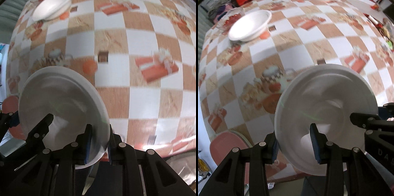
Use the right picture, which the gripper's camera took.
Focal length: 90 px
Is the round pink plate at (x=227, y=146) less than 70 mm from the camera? no
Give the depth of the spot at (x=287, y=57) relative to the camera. 195 mm
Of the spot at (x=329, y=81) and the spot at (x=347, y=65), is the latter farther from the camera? yes
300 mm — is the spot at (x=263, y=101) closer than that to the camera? yes
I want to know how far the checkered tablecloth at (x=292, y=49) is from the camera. 196 mm
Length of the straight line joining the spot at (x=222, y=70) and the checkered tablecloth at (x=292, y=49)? 208 mm
